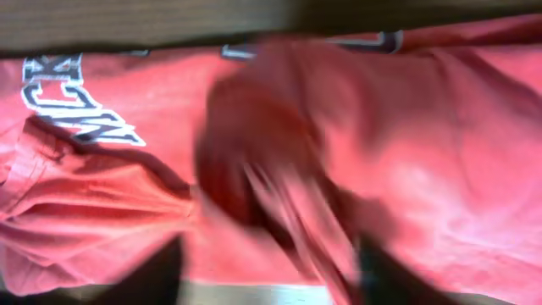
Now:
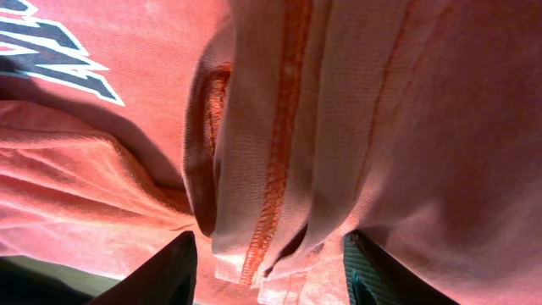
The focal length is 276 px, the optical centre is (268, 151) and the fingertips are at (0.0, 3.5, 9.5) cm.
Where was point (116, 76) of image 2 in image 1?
[140, 130]
